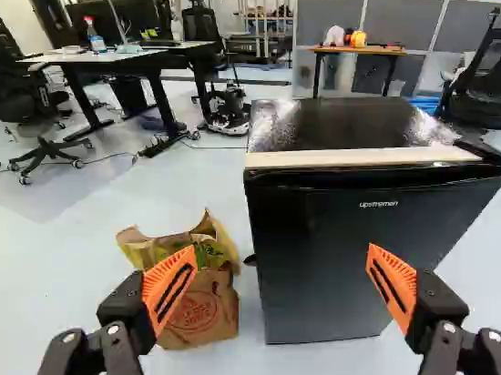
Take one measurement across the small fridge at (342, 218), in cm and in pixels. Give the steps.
Real size ≈ 44.5 cm
Edge pixels: (251, 223), (480, 212)
Size in pixels = √((480 - 251)² + (223 - 212)²) = 229 px
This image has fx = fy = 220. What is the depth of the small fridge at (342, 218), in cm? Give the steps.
Depth = focal length × real size / size in pixels = 220 × 44.5 / 229 = 42.8 cm
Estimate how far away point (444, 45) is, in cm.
239.7
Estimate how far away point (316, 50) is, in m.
2.28
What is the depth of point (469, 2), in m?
2.10
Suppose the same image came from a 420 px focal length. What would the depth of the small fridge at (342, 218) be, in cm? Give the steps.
Depth = focal length × real size / size in pixels = 420 × 44.5 / 229 = 81.6 cm
